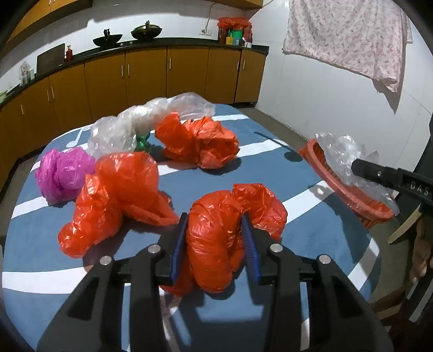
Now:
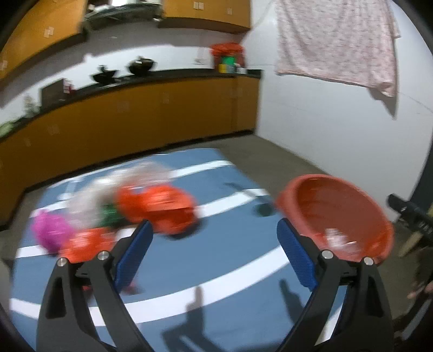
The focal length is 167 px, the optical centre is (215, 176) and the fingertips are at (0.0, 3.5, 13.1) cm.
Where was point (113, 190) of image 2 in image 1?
[151, 117]
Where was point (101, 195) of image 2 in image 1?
[136, 122]
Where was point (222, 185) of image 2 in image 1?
[251, 133]
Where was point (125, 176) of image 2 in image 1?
[163, 105]
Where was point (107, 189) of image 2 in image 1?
[143, 116]
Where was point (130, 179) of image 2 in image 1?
[169, 109]
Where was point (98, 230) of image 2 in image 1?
[140, 153]
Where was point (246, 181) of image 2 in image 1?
[270, 134]
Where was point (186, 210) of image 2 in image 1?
[234, 142]
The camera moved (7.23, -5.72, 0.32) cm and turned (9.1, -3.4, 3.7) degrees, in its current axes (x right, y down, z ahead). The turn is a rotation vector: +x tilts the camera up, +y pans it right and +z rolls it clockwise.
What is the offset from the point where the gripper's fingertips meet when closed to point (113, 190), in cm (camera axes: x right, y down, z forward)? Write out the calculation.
Match in image 1: (151, 117)
Lens distortion: too large to triangulate
Estimated depth: about 20.3 cm
Right of the camera: about -14.4 cm
Down from the camera: about 1.9 cm
Offset = (right, down, depth) - fingertips = (-14.4, 1.9, 20.3) - (0.0, 3.5, 13.1) = (-14.4, -1.6, 7.2) cm
Between the fingers? no
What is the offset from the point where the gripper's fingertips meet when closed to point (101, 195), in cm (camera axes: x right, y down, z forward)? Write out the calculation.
Match in image 1: (136, 122)
Lens distortion: too large to triangulate
Estimated depth: about 19.6 cm
Right of the camera: about -16.2 cm
Down from the camera: about 2.7 cm
Offset = (right, down, depth) - fingertips = (-16.2, 2.7, 19.6) - (0.0, 3.5, 13.1) = (-16.2, -0.8, 6.5) cm
Between the fingers? no
